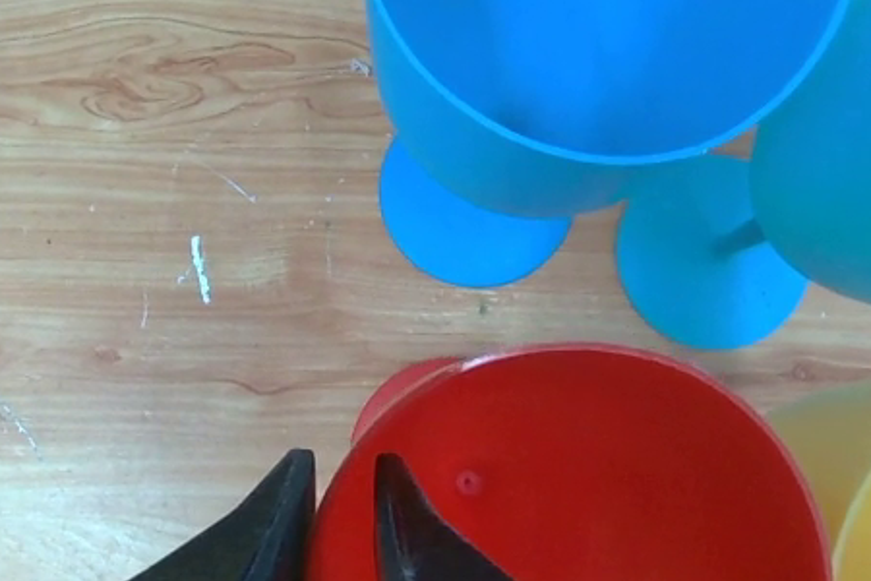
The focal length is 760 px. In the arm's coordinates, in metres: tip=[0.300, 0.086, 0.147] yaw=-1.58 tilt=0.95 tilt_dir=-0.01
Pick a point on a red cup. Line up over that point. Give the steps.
Red cup: pixel (606, 471)
Going straight down, the gripper lands at: (357, 458)
Gap right in the picture ≈ 0.052 m
Gap up in the picture ≈ 0.000 m
Picture right, in the arm's axes = (cos(yaw), sin(yaw)) = (cos(-1.58), sin(-1.58)) = (-0.009, -1.000)
Picture up, in the arm's axes = (-sin(yaw), cos(yaw)) = (1.000, -0.009)
Move = gap right × picture right + gap up × picture up = 0.052 × (-0.009, -1.000) + 0.000 × (1.000, -0.009) = (0.000, -0.052) m
Target = tip + move = (0.300, 0.086) + (0.000, -0.052) = (0.300, 0.034) m
Length of the move = √(0.000² + (-0.052)²) = 0.052 m
Already lined up (within 0.02 m)? 0.052 ≥ 0.02, so no
